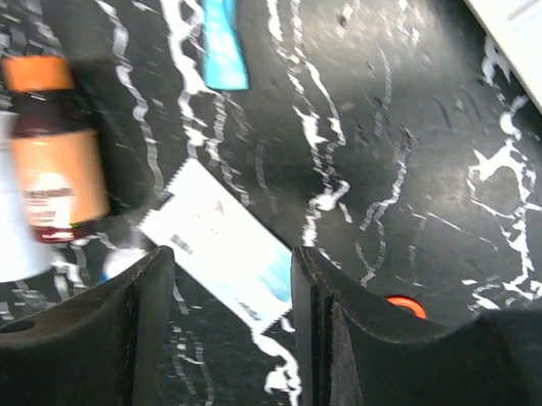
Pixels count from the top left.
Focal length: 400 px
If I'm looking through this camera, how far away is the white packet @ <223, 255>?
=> About 9.6in
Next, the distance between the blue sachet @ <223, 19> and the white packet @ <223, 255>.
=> About 5.1in
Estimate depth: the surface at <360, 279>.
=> About 9.0in
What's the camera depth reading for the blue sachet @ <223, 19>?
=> About 7.8in
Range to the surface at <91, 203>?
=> About 8.8in
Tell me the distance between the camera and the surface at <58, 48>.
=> About 9.0in
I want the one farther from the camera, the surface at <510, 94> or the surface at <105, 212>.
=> The surface at <105, 212>
